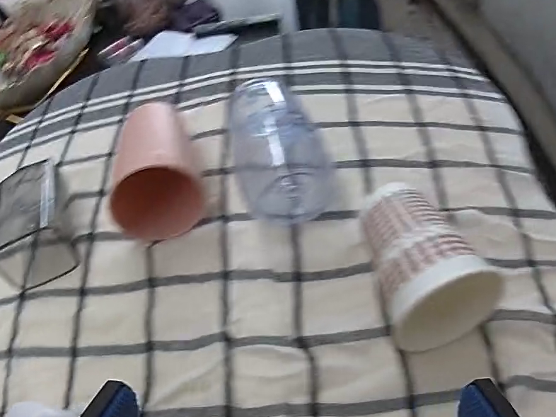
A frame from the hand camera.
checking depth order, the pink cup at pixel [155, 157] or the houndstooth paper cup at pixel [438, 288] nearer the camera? houndstooth paper cup
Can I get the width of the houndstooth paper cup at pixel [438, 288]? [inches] 2.3
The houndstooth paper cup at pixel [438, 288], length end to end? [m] 0.099
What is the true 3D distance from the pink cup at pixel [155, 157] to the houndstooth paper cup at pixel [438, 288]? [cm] 20.4
